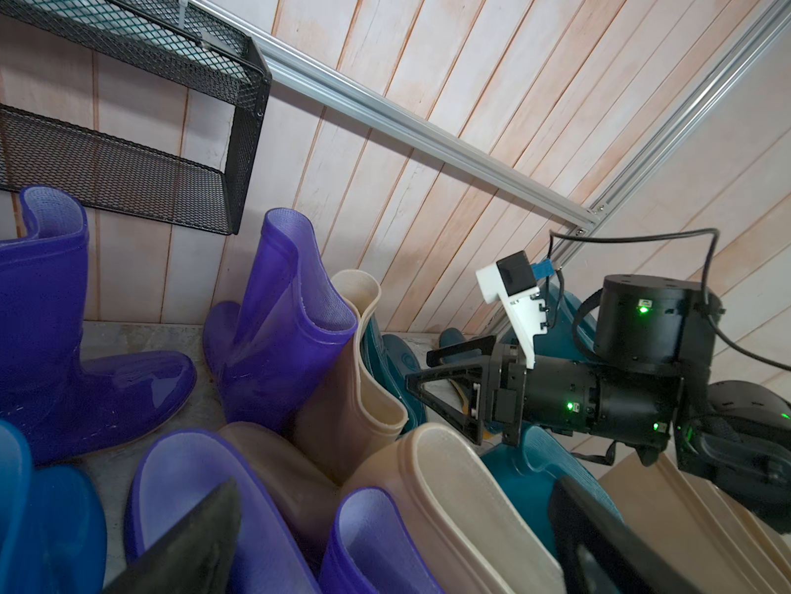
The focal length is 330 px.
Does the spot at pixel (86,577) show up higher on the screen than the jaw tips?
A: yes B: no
B
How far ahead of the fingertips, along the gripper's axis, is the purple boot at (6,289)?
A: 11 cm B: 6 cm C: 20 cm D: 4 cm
A
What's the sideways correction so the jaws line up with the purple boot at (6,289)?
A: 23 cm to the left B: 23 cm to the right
A
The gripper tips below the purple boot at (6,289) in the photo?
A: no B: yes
B
